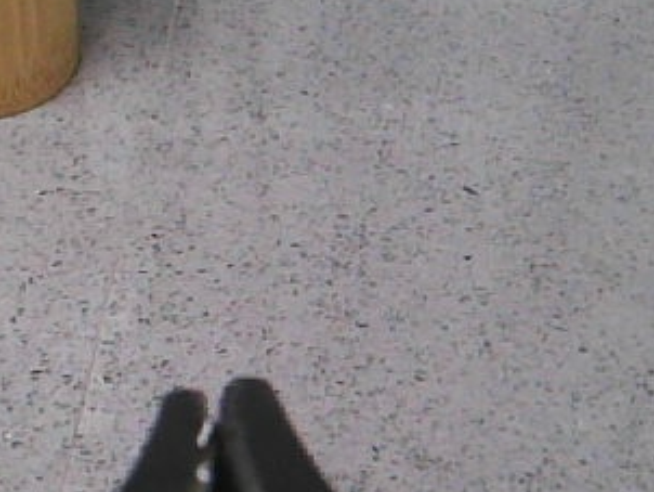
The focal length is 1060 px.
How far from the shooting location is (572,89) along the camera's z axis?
443 mm

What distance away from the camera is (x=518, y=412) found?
13.13 inches

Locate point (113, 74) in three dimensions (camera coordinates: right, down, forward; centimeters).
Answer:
(-8.5, -6.8, 41.8)

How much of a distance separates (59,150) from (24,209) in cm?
3.2

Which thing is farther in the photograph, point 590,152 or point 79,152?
point 590,152

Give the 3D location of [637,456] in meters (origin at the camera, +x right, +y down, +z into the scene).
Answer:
(0.089, 0.060, 0.328)

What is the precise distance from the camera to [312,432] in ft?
1.048

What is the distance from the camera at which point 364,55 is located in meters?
0.446

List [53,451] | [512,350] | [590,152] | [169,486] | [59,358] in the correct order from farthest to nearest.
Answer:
[590,152], [512,350], [59,358], [53,451], [169,486]

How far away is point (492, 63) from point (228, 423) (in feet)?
1.206

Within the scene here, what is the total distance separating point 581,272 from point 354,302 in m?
0.080

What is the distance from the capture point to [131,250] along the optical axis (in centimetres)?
35.8

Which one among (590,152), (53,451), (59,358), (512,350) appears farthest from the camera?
(590,152)

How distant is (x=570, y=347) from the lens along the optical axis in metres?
0.353

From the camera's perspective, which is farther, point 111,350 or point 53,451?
point 111,350

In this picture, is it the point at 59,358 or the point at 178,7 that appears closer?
the point at 59,358

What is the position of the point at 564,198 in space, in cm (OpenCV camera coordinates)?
(8.5, -1.8, 39.9)

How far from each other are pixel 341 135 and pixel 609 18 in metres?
0.149

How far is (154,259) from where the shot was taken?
35.6cm

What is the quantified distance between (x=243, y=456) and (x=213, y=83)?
0.338 metres

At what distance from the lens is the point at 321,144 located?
1.330 ft

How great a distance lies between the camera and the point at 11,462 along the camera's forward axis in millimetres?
300

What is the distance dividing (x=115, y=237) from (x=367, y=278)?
0.284 ft
